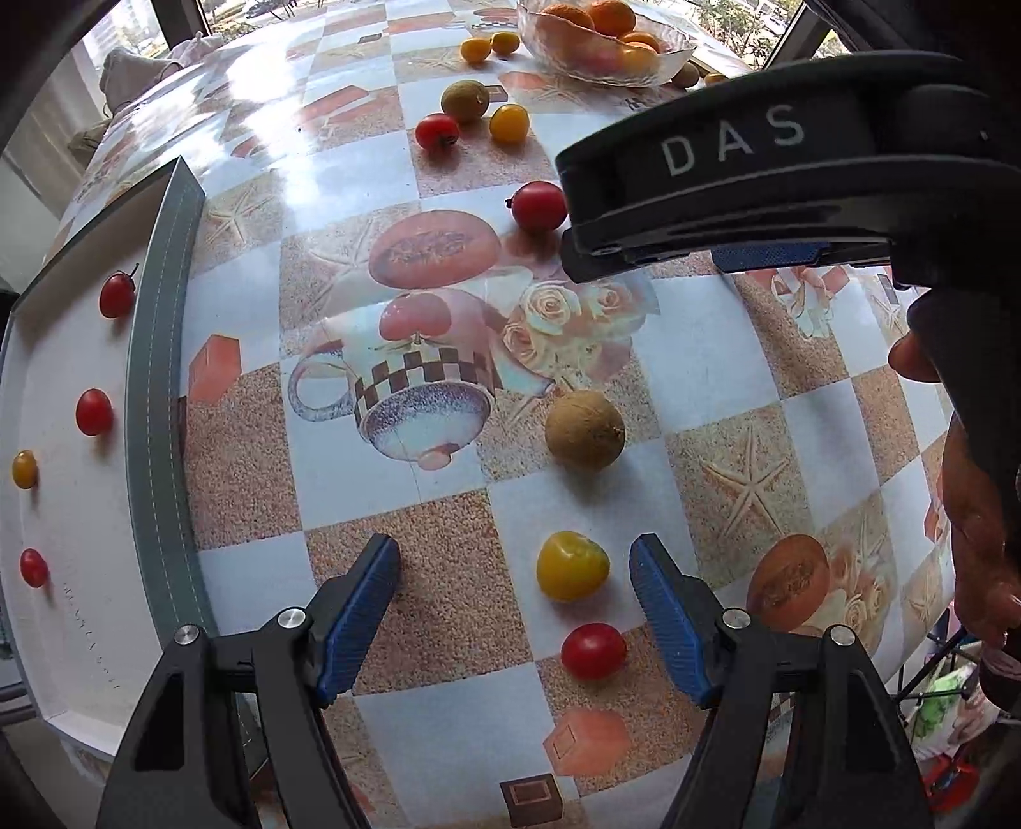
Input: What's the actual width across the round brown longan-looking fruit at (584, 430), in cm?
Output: Approx. 2.4 cm
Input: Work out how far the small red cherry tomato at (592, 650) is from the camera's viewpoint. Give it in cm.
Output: Approx. 10.5 cm
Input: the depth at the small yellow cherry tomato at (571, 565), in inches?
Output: Approx. 4.3 in
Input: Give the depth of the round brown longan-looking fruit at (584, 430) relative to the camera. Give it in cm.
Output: Approx. 11.3 cm
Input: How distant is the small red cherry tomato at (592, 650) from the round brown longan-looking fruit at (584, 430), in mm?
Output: Approx. 67 mm
